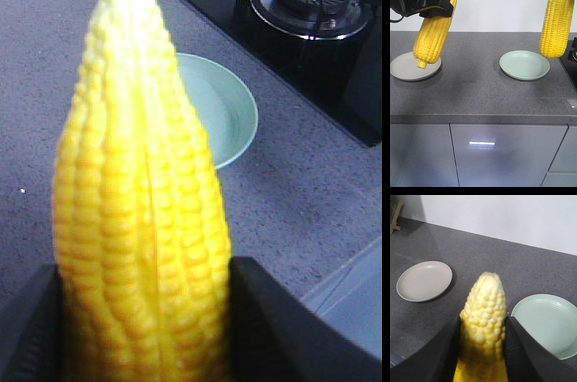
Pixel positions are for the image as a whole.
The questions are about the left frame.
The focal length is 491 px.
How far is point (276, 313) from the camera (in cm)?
8.9
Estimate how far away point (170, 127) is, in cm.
10.2
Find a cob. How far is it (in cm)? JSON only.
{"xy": [140, 181], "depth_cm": 9.9}
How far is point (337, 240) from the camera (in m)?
0.515
